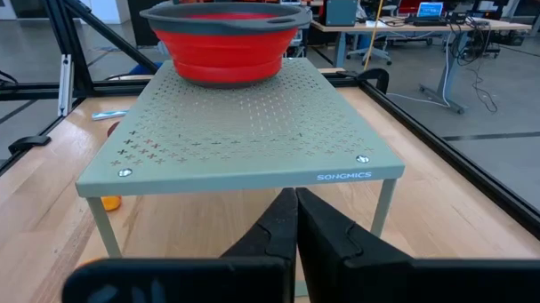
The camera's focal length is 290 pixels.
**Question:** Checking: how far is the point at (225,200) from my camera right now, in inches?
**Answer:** 15.9

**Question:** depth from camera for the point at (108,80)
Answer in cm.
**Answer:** 76.8

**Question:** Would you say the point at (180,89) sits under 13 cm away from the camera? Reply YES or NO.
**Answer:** NO

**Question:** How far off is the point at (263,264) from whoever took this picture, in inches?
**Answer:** 1.3

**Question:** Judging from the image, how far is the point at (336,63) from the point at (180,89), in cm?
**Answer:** 260.9

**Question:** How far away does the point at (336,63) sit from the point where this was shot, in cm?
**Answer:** 271.8

